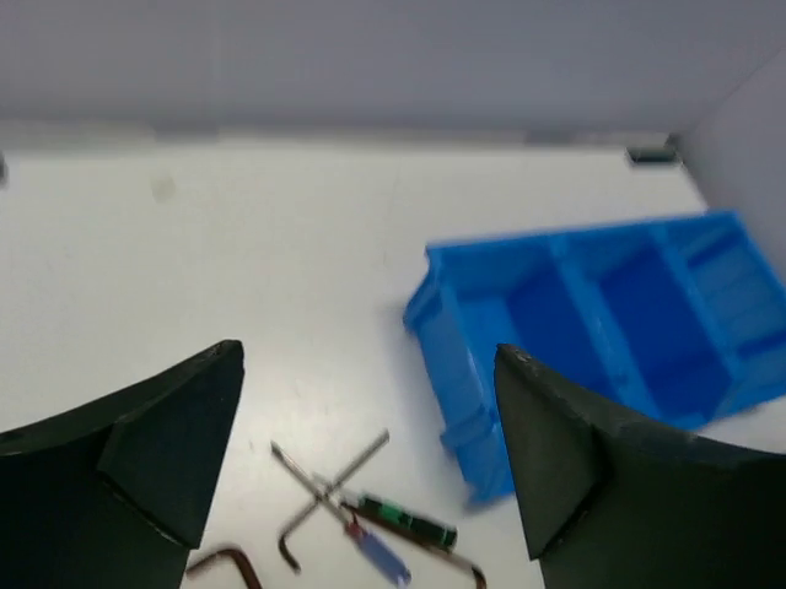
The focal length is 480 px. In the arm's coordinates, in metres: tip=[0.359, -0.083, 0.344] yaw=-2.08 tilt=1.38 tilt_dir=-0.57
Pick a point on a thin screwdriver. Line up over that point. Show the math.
Thin screwdriver: pixel (370, 545)
Going straight down, the gripper lands at: (269, 481)
Gap right in the image ≈ 0.095 m
Gap up in the image ≈ -0.050 m
Image right, in the arm's axes = (cos(yaw), sin(yaw)) = (cos(-2.08), sin(-2.08)) = (-0.487, -0.873)
Image up, in the arm's axes = (-sin(yaw), cos(yaw)) = (0.873, -0.487)
Move = gap right × image right + gap up × image up = 0.095 × (-0.487, -0.873) + (-0.050) × (0.873, -0.487) = (-0.090, -0.059) m
Goal = tip + move = (0.359, -0.083) + (-0.090, -0.059) = (0.269, -0.142) m
Length of the move = √((-0.090)² + (-0.059)²) = 0.108 m
Lined up already (within 0.02 m)? 0.108 ≥ 0.02, so no
